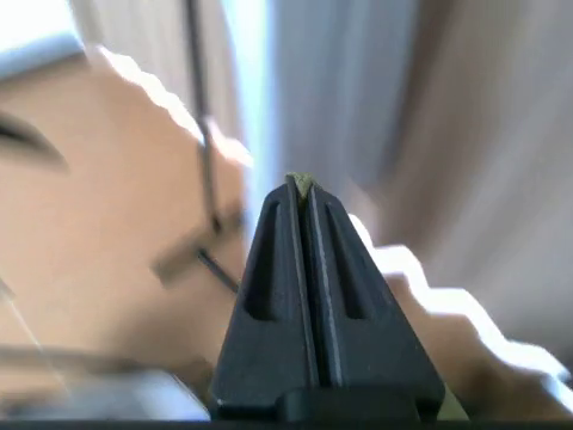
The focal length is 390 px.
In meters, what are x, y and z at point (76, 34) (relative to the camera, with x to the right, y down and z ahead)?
(-0.758, -0.654, 1.376)

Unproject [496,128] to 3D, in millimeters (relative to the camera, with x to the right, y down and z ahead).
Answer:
(344, -142, 651)

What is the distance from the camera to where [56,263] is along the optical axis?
3.404 ft

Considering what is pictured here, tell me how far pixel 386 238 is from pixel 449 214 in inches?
7.87

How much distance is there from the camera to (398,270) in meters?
1.016

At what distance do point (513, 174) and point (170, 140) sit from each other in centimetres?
103.7

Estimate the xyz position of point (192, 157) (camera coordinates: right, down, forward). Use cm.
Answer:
(-30.9, -18.9, 127.5)

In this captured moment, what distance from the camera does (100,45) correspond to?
4.333 feet

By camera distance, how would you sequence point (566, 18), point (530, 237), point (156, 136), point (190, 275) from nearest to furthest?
point (566, 18) < point (530, 237) < point (190, 275) < point (156, 136)

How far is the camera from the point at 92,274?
1.009 meters

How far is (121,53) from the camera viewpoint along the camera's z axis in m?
1.262

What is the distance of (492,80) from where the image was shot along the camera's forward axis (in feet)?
1.999

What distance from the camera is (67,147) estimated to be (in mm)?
1310

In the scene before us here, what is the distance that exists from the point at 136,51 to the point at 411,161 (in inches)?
35.83

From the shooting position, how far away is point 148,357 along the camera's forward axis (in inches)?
34.58

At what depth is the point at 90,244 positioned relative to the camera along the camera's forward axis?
1.067 meters

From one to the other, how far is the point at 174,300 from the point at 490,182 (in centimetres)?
74.0

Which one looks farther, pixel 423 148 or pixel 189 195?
pixel 189 195

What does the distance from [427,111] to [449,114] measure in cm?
4.0

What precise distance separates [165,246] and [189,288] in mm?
153

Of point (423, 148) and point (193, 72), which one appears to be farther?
point (193, 72)

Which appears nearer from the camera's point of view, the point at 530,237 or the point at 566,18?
the point at 566,18

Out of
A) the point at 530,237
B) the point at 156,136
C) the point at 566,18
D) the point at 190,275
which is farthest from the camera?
the point at 156,136
